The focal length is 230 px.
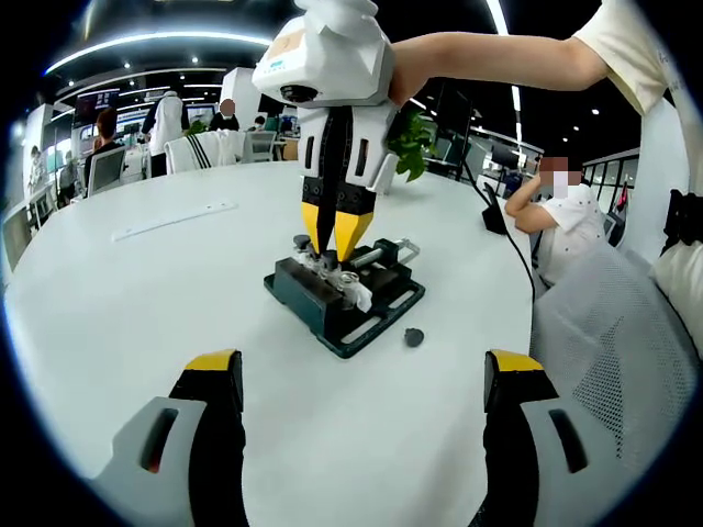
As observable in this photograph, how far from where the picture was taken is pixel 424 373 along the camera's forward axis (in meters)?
0.179

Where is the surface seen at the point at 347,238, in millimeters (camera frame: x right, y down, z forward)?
(-9, -12, 178)

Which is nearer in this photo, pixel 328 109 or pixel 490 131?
pixel 328 109

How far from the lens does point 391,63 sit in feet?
0.365

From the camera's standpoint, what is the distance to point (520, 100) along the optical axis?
11.004ft

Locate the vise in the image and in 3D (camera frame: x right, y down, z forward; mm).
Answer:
(346, 302), at (-11, 42, 200)

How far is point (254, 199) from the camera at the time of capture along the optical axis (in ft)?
1.714

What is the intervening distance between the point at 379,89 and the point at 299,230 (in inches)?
12.46

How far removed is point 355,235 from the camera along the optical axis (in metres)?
0.177

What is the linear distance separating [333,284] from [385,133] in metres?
0.133

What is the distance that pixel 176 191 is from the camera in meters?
0.519

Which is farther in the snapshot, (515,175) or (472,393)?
(515,175)

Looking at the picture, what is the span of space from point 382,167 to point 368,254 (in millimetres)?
142

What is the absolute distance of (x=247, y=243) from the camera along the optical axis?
33.0cm

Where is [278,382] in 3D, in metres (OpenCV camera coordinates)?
(-0.062, 0.098, 0.150)

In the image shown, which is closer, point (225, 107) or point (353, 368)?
point (353, 368)

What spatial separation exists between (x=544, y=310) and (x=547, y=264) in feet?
2.121

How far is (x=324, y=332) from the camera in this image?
0.625ft
